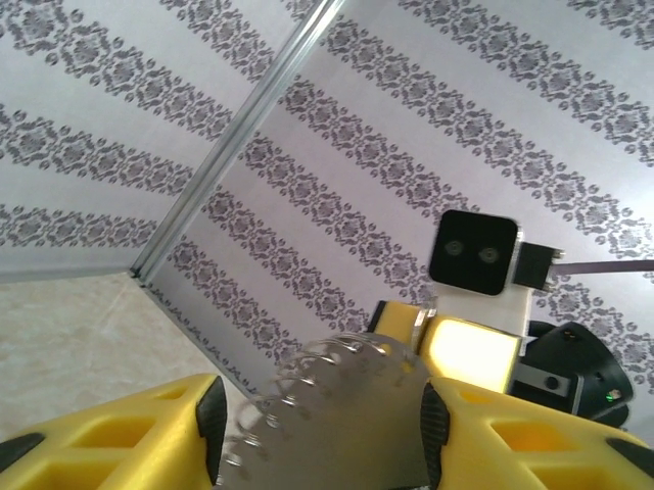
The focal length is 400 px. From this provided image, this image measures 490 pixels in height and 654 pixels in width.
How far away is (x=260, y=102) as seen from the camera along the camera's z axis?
782 millimetres

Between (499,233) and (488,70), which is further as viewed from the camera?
(488,70)

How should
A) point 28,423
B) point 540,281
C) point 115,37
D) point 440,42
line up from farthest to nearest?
point 440,42
point 115,37
point 28,423
point 540,281

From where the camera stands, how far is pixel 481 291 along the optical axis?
0.21m

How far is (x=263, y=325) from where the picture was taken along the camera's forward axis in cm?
79.8

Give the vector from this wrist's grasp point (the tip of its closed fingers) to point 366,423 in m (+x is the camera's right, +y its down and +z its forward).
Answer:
(0.012, 0.014, 0.018)

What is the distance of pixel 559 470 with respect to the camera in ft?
0.19

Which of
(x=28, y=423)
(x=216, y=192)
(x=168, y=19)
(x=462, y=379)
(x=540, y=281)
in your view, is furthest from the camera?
(x=216, y=192)

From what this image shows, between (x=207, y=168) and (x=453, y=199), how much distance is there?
0.48 metres

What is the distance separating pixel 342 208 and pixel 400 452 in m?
0.65

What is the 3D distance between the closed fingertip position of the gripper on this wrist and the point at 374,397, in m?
0.03

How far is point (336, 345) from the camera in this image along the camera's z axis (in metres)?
0.12

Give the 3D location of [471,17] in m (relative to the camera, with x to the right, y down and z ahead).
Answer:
(0.260, -0.397, 0.684)

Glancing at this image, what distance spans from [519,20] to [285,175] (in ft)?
1.57

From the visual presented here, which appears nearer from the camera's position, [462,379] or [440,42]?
[462,379]

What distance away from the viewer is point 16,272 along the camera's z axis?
603mm

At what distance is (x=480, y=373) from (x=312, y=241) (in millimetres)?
645

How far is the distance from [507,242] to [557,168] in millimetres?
544

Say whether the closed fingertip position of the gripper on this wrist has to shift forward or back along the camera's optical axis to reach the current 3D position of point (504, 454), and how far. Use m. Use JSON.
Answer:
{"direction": "back", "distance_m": 0.034}

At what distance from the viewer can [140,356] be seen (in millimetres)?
618

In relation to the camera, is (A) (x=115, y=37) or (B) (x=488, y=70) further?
(B) (x=488, y=70)

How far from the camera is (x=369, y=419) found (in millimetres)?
112

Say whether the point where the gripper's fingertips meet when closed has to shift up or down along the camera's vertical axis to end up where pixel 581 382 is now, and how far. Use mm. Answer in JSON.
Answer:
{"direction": "down", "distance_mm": 28}

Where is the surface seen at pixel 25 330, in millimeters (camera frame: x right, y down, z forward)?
(-385, 107, 519)

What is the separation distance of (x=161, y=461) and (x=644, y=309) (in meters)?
0.77

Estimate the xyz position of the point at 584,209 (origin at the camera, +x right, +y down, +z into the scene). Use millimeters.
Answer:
(422, -62, 636)

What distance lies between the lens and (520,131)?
662mm
